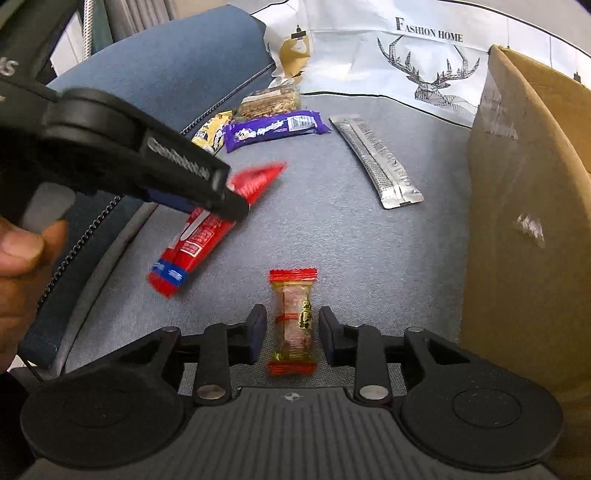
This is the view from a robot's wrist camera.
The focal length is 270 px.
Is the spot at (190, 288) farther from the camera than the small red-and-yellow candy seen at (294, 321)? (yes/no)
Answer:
Yes.
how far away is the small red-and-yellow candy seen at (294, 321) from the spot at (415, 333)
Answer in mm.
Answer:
74
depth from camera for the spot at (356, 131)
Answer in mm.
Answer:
286
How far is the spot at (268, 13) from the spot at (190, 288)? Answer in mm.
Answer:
440
